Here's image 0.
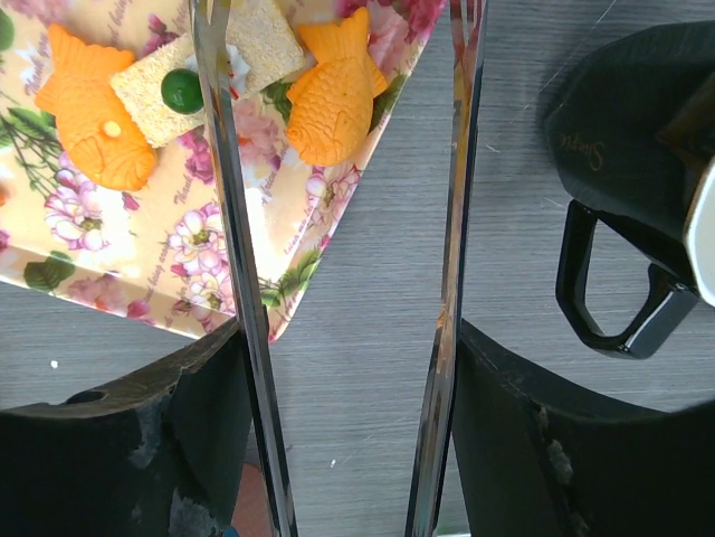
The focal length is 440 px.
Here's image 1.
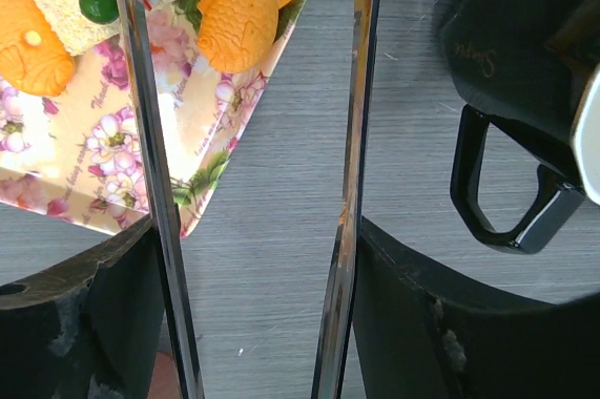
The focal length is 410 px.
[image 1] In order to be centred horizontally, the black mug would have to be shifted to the left.
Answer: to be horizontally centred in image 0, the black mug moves left.
